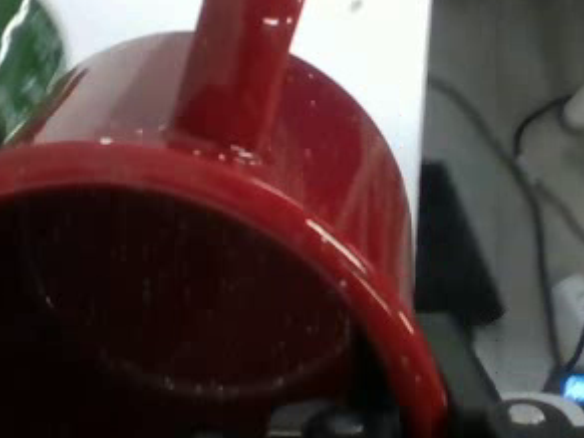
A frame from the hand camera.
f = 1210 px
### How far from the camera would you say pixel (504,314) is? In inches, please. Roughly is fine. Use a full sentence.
Pixel (504,314) has a depth from the camera of 53 in.

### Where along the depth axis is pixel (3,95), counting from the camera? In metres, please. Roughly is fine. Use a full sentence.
The depth of pixel (3,95) is 0.35 m.

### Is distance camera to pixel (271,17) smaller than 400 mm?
Yes.

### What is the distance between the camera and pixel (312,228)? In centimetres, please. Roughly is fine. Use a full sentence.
Pixel (312,228) appears at a camera distance of 15 cm.

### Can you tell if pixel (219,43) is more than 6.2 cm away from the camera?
Yes.

